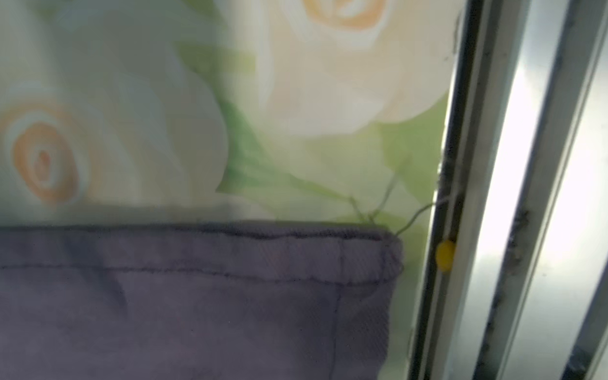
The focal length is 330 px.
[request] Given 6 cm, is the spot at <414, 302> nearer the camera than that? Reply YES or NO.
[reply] NO.
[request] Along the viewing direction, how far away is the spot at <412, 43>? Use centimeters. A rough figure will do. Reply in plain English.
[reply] The distance from the camera to the spot at <412, 43> is 9 cm.
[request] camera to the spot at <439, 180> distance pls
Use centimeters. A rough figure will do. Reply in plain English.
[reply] The estimated depth of the spot at <439, 180> from the camera is 10 cm.
